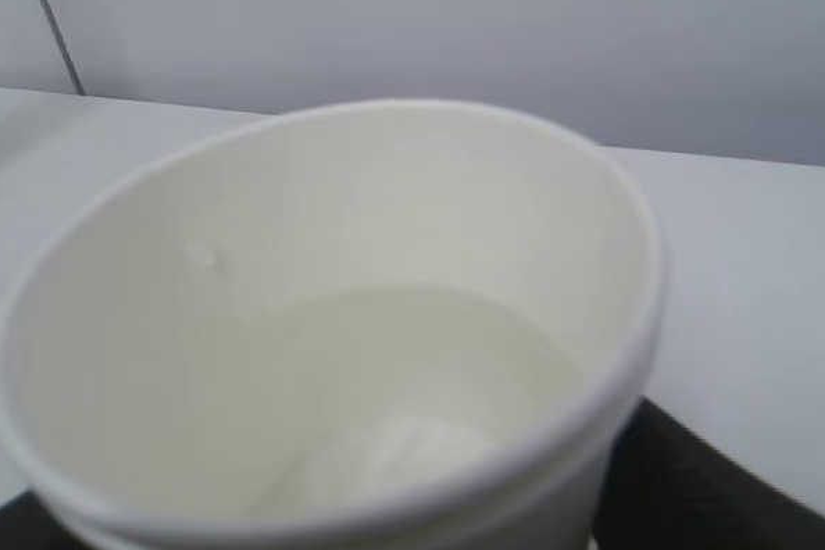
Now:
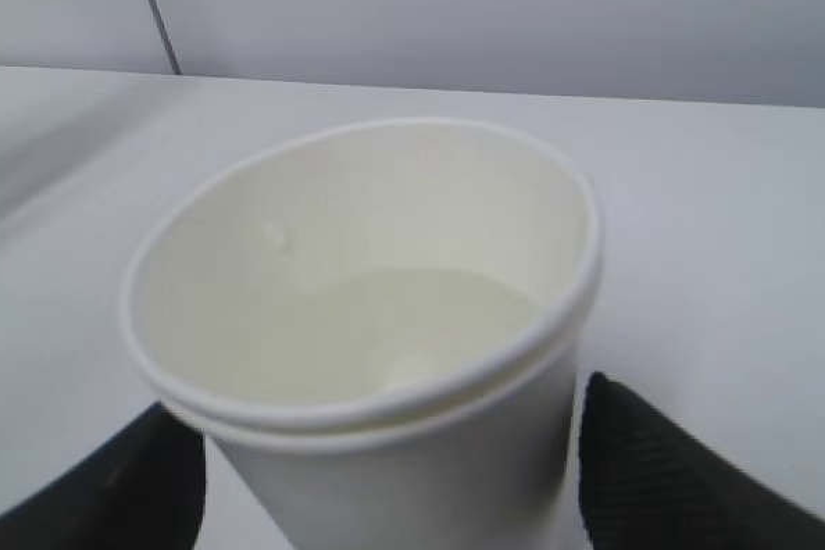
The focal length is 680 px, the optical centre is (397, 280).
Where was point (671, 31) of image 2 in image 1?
[623, 70]
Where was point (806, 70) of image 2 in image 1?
[773, 119]
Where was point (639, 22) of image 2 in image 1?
[587, 59]
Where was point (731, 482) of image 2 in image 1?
on the gripper
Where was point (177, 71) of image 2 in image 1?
[79, 91]
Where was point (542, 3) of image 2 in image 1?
[479, 33]
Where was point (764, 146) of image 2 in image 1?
[727, 213]
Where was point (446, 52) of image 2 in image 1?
[375, 82]
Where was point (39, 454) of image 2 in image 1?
out of view
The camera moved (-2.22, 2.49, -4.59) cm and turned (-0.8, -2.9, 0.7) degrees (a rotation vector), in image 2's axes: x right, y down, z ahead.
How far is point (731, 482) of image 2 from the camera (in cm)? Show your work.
Same point in image 1: it moves with the camera, so can't triangulate
Estimated depth ≈ 8.2 cm
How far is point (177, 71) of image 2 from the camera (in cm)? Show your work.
Same point in image 1: (79, 91)
Lens distortion: small
Corrected for the turn = (79, 91) rotated by (0.8, 2.9, -0.7) degrees = (117, 89)
Shift in x = 117 - 177 = -60 px
Pixels from centre = 117 - 397 = -280 px
Depth = (focal length * move right - pixels from centre * move ahead) / shift = (680 * (-2.22) - (-280) * (-4.59)) / (-60) = (-1509.6 - 1285.2) / (-60) = -2794.8 / (-60) = 46.6 cm
